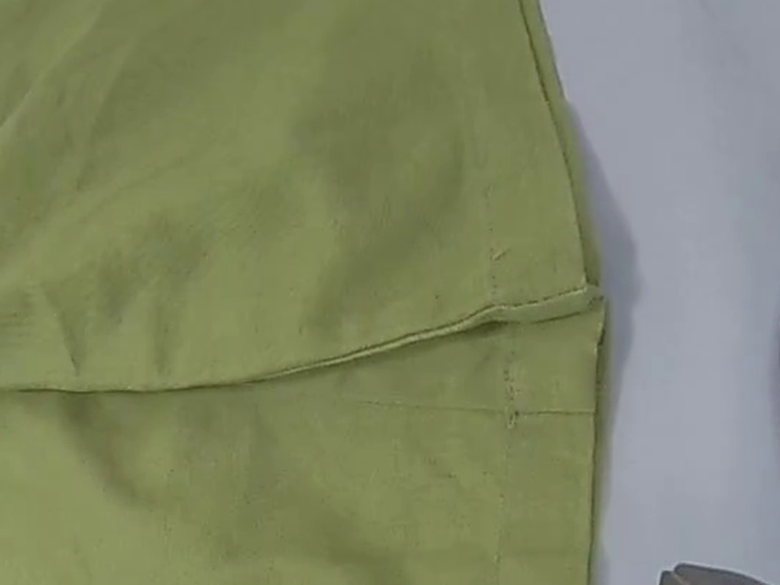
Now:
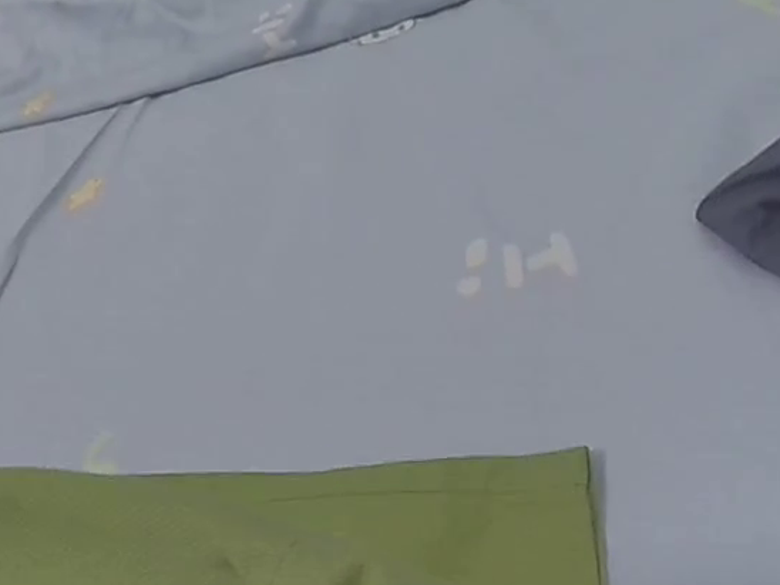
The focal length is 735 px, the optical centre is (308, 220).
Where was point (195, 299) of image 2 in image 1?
out of view
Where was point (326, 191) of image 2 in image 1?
out of view
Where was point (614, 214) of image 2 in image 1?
out of view
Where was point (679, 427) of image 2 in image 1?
out of view
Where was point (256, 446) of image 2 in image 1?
out of view
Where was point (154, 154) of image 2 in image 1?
out of view
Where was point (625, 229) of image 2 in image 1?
out of view
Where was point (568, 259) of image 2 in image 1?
out of view
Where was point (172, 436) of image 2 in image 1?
out of view
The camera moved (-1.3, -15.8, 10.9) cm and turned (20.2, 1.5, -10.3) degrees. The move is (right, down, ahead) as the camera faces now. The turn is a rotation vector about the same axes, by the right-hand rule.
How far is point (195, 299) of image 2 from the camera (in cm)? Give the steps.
Match in image 1: out of view, so can't triangulate
Depth ≈ 36.6 cm
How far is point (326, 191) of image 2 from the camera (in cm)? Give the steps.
Match in image 1: out of view, so can't triangulate
Depth ≈ 39.1 cm
